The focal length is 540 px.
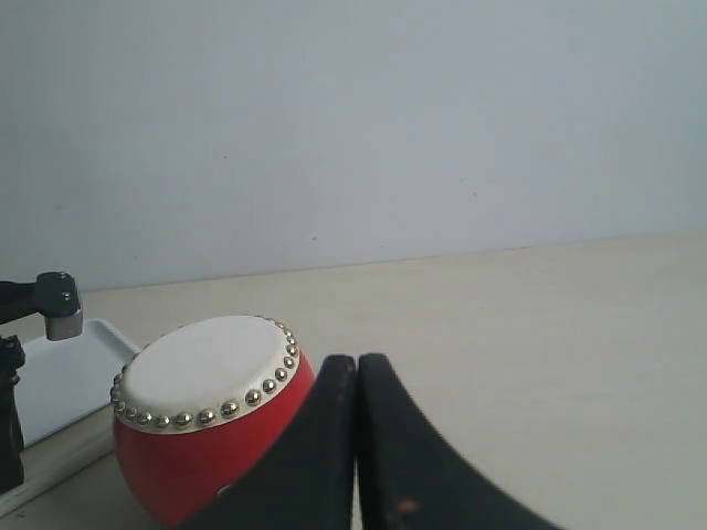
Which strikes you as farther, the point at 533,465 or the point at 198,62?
the point at 198,62

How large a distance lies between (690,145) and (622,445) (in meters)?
0.39

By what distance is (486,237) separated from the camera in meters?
0.68

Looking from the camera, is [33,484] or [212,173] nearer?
[33,484]

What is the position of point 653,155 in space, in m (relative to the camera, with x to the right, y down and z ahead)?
(0.340, -0.101, 0.620)

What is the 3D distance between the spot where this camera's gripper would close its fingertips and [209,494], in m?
0.25

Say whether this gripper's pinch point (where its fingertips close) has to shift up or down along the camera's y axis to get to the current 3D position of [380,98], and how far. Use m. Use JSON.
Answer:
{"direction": "up", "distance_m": 0.195}

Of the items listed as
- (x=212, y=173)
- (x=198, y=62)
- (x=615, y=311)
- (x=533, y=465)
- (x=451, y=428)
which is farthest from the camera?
(x=212, y=173)

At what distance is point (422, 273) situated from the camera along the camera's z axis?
0.65 m

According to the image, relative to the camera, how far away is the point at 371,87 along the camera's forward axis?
59.9 cm

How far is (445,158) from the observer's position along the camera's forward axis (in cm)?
63.1

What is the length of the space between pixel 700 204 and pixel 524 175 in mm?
212

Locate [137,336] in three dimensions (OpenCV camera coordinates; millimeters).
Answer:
(-239, 103, 611)

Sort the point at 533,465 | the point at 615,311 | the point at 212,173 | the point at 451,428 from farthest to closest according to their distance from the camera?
the point at 212,173 → the point at 615,311 → the point at 451,428 → the point at 533,465

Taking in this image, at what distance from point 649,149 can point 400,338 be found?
1.177 ft

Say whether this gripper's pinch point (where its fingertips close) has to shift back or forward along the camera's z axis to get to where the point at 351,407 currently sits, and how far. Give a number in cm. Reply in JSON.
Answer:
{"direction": "back", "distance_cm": 2.7}

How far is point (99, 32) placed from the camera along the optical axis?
587mm

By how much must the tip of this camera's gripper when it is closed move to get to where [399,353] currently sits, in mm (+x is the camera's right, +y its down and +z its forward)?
(43, 69, 389)

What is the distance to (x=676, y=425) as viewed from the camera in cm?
38.7

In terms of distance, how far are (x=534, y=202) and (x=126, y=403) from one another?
19.63 inches

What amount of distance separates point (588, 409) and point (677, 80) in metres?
0.38

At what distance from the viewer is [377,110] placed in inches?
24.01

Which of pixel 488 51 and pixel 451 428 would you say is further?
pixel 488 51

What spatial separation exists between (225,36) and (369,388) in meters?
0.56

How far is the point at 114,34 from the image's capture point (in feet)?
1.93

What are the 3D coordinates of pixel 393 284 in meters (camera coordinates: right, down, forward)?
(0.049, 0.047, 0.637)

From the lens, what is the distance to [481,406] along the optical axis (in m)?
0.43
